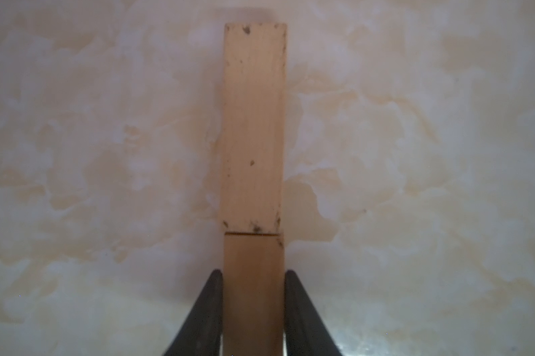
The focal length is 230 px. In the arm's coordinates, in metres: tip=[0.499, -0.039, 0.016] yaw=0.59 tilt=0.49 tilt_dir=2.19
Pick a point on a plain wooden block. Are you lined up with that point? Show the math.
Plain wooden block: at (254, 285)
Going straight down, the gripper lands at: (254, 280)
Gap right in the image: about 0.000 m
Gap up in the image: about 0.006 m, after correcting for the viewing angle (in raw pixels, the point is below the landing spot)
Image right, in the arm's axes = (cos(yaw), sin(yaw)) = (cos(0.59), sin(0.59)) = (0.831, 0.556)
Image up, in the arm's axes = (-sin(yaw), cos(yaw)) = (-0.556, 0.831)
Move = gap right * image right + gap up * image up = 0.000 * (0.831, 0.556) + 0.006 * (-0.556, 0.831) = (-0.003, 0.005) m
Target = tip + move = (0.499, -0.039) + (-0.003, 0.005) = (0.496, -0.034) m
Length of the move = sqrt((-0.003)^2 + 0.005^2) = 0.006 m
Lined up (within 0.02 m)? 0.006 < 0.02, so yes
